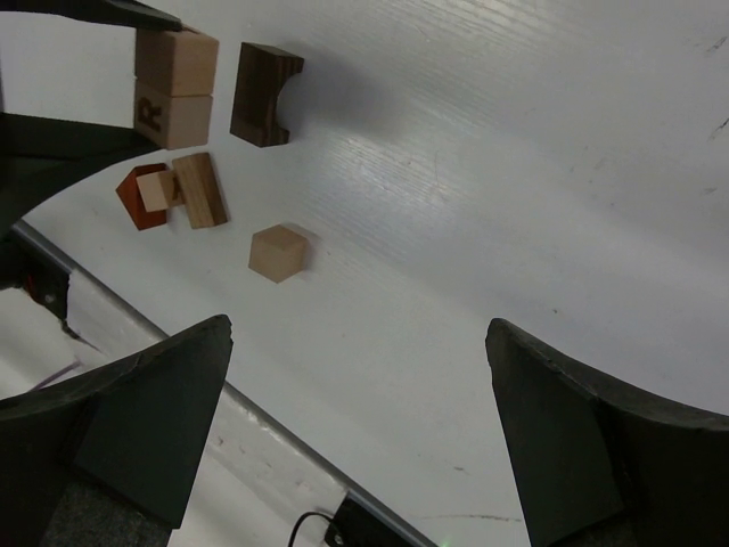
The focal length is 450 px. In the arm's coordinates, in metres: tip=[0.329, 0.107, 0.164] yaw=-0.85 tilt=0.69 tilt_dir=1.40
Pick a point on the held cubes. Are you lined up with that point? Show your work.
Held cubes: at (173, 91)
Going straight down, the gripper lands at: (482, 225)
Error right in the image ≈ -0.142 m
Error up in the image ≈ 0.077 m
Image right, in the arm's axes = (cos(yaw), sin(yaw)) = (cos(-0.85), sin(-0.85)) = (0.660, -0.751)
Image up, in the arm's axes = (-sin(yaw), cos(yaw)) = (0.751, 0.660)
Move = error right × image right + error up × image up = -0.142 × (0.660, -0.751) + 0.077 × (0.751, 0.660) = (-0.036, 0.157) m
New position = tip + move = (0.329, 0.107) + (-0.036, 0.157) = (0.293, 0.264) m
Distance to move = √((-0.036)² + 0.157²) = 0.161 m
Lined up (within 0.02 m)? 0.161 ≥ 0.02, so no
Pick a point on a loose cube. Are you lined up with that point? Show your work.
Loose cube: at (279, 251)
Going straight down, the gripper lands at: (482, 225)
Error right in the image ≈ -0.138 m
Error up in the image ≈ -0.029 m
Image right, in the arm's axes = (cos(yaw), sin(yaw)) = (cos(-0.85), sin(-0.85)) = (0.660, -0.751)
Image up, in the arm's axes = (-sin(yaw), cos(yaw)) = (0.751, 0.660)
Move = error right × image right + error up × image up = -0.138 × (0.660, -0.751) + (-0.029) × (0.751, 0.660) = (-0.113, 0.084) m
New position = tip + move = (0.329, 0.107) + (-0.113, 0.084) = (0.216, 0.191) m
Distance to move = √((-0.113)² + 0.084²) = 0.141 m
Lined up (within 0.02 m)? 0.141 ≥ 0.02, so no
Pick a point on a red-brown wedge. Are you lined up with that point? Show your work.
Red-brown wedge: at (137, 196)
Going straight down, the gripper lands at: (482, 225)
Error right in the image ≈ -0.290 m
Error up in the image ≈ -0.003 m
Image right, in the arm's axes = (cos(yaw), sin(yaw)) = (cos(-0.85), sin(-0.85)) = (0.660, -0.751)
Image up, in the arm's axes = (-sin(yaw), cos(yaw)) = (0.751, 0.660)
Move = error right × image right + error up × image up = -0.290 × (0.660, -0.751) + (-0.003) × (0.751, 0.660) = (-0.194, 0.216) m
New position = tip + move = (0.329, 0.107) + (-0.194, 0.216) = (0.135, 0.323) m
Distance to move = √((-0.194)² + 0.216²) = 0.290 m
Lined up (within 0.02 m)? 0.290 ≥ 0.02, so no
